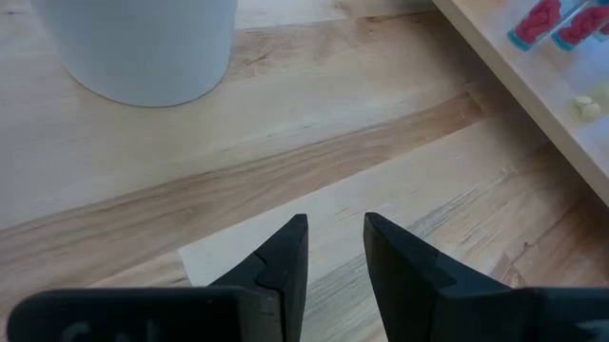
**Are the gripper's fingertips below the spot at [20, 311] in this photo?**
No.

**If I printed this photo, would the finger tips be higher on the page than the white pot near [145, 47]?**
No.

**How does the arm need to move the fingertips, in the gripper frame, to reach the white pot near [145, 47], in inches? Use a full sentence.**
Reaching the white pot means the fingers travel 3.1in left, 2.4in up and 1.7in forward.

